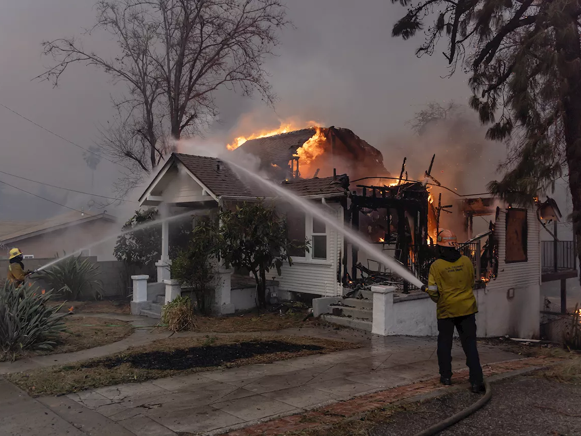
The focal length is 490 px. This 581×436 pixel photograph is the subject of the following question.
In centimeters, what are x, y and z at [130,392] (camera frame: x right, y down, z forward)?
(-192, 209, 584)

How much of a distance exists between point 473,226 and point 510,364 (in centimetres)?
1267

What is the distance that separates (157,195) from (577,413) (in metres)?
12.9

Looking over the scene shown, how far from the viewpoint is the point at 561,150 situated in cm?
1244

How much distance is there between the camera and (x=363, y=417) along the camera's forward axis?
480 cm

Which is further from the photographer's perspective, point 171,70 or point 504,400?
point 171,70

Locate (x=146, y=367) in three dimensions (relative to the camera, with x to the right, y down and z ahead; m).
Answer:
(-2.06, 2.14, 6.96)

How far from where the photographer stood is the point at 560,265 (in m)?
20.0

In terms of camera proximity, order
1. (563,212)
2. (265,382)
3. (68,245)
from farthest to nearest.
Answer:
(563,212)
(68,245)
(265,382)

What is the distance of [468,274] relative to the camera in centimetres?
614

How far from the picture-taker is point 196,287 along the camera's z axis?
471 inches

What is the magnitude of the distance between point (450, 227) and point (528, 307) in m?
3.61

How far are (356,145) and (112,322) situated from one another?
40.5 ft

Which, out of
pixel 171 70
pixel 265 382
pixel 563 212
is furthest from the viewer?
pixel 563 212

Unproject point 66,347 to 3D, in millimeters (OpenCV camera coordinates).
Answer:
(-3851, 2233, 8364)

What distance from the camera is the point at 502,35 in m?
11.0

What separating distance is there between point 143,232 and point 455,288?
12555 millimetres

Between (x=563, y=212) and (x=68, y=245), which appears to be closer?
(x=68, y=245)

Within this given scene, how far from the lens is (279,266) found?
482 inches

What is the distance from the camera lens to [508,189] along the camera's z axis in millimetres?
10222

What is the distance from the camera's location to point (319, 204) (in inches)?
501

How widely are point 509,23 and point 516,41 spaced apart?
45.1 inches

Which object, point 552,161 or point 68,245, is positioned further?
point 68,245
